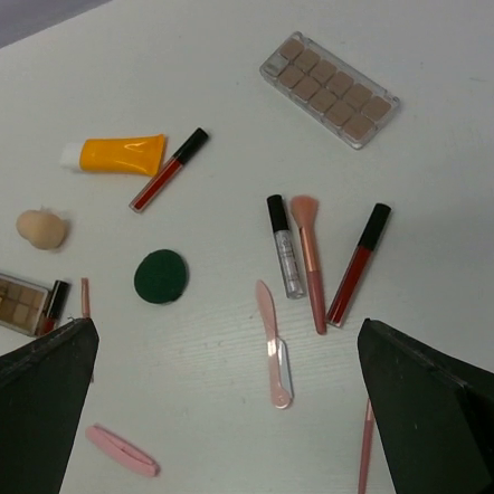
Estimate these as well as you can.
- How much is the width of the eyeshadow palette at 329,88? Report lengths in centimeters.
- That'd be about 5.2 centimetres.
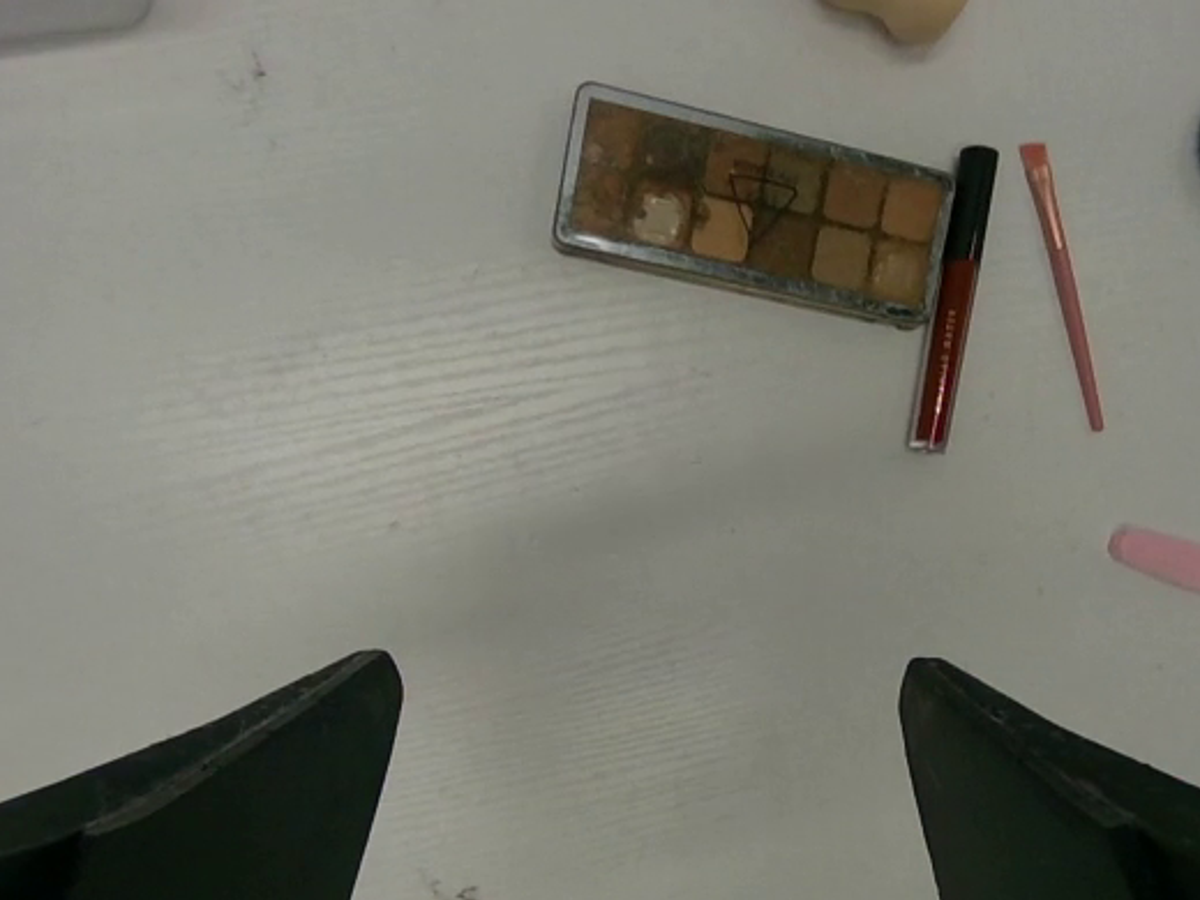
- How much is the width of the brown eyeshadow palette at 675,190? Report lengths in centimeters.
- That'd be about 5.3 centimetres.
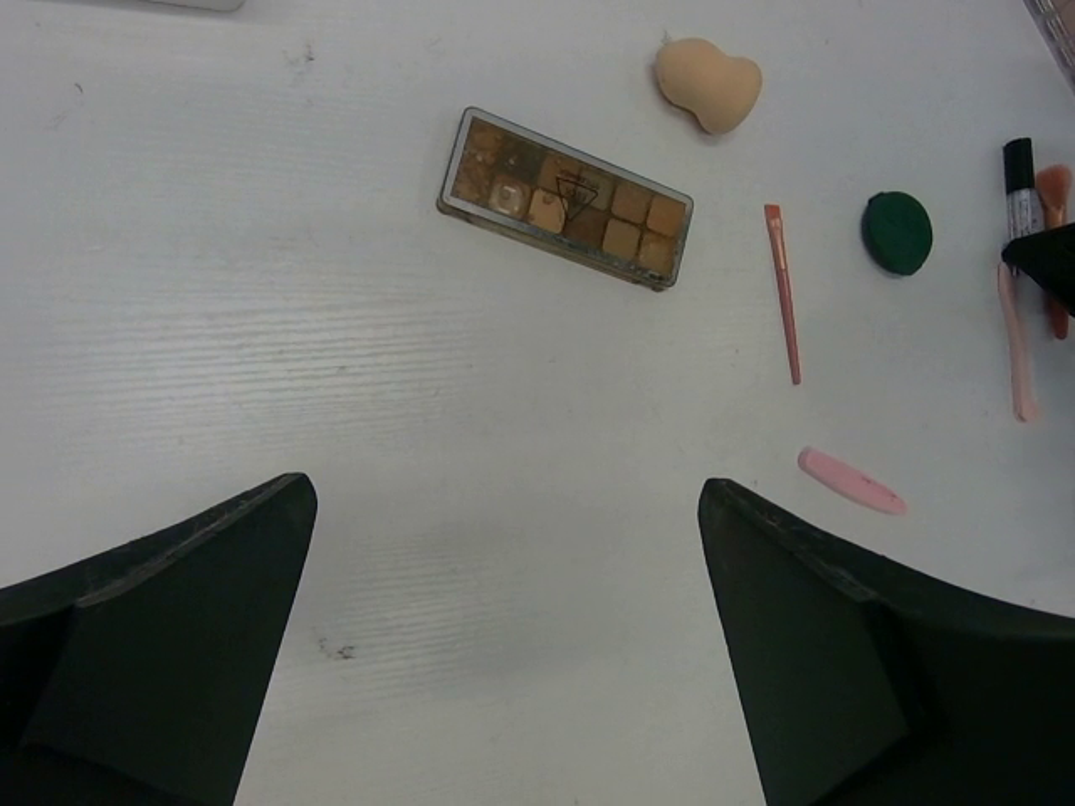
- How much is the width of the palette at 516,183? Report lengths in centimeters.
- That'd be about 5.3 centimetres.
